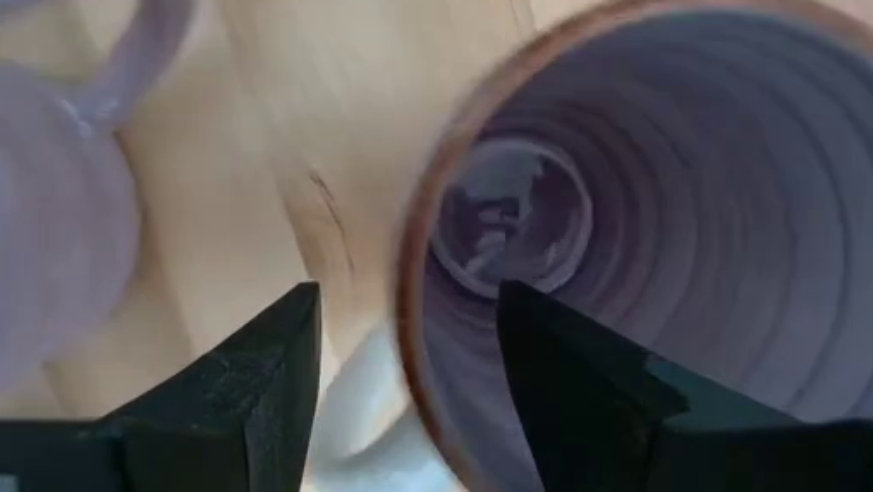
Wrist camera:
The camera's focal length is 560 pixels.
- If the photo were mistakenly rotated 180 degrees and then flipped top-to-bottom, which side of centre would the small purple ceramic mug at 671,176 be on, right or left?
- left
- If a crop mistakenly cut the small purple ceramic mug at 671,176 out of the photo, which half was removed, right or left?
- right
